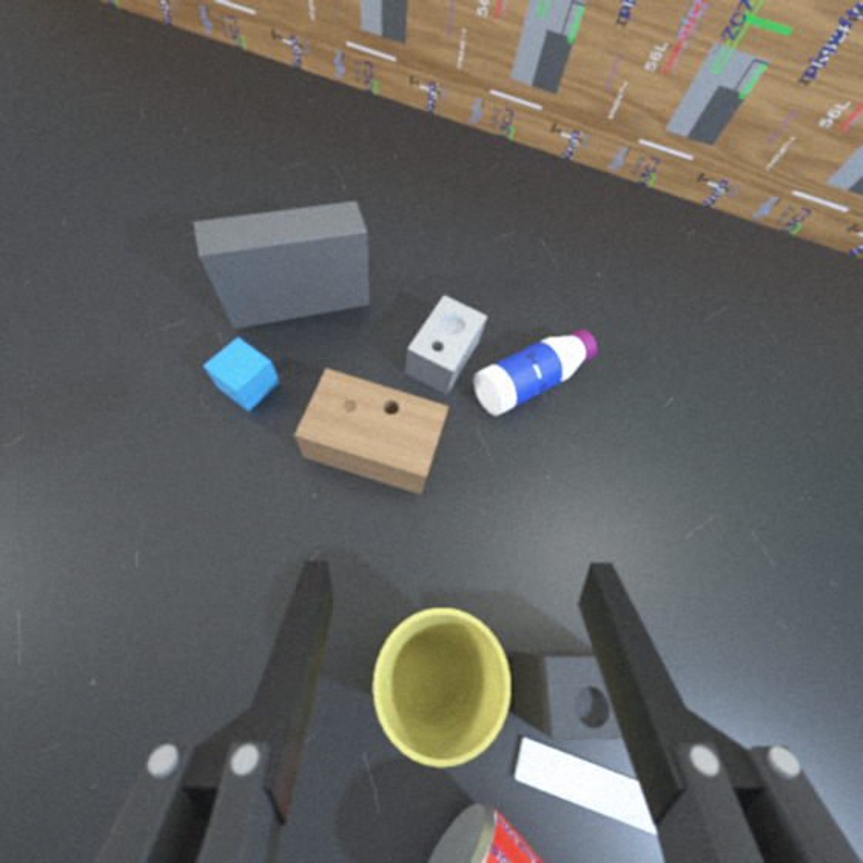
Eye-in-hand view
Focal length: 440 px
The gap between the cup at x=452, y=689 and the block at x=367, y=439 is 10 cm.
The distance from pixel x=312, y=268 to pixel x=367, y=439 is 17 cm.
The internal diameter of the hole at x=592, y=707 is 2 cm.
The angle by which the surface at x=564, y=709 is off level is 0 degrees.
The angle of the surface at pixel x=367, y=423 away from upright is 90 degrees.
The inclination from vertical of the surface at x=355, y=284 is 0 degrees.
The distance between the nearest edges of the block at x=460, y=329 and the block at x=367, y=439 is 4 cm.
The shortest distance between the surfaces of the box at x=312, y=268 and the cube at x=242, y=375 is 4 cm.
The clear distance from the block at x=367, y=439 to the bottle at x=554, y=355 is 5 cm.
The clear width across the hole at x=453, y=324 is 2 cm.
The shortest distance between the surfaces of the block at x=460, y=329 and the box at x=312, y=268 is 7 cm.
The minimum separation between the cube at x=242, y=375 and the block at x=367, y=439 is 5 cm.
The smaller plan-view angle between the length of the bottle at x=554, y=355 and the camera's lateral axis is 31 degrees.
